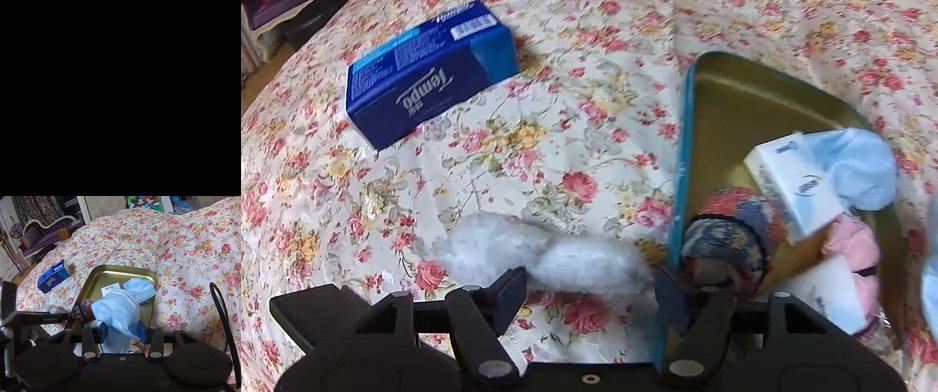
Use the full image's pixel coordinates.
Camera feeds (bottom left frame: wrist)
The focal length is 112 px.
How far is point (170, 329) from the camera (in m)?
0.181
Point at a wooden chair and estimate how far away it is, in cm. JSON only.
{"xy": [64, 234], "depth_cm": 105.8}
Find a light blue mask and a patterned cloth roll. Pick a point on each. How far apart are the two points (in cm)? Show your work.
Light blue mask: at (140, 289), depth ≈ 26.6 cm
Patterned cloth roll: at (84, 310), depth ≈ 25.6 cm
Offset in the image plane ≈ 14.3 cm
Depth offset = 26.6 − 25.6 = 1.0 cm
Distance = √(offset in the image plane² + depth offset²) = √(14.3² + 1.0²) = 14.3 cm
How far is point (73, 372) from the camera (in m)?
0.039
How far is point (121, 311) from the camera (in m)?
0.129
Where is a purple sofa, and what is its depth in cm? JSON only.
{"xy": [45, 236], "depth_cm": 149.6}
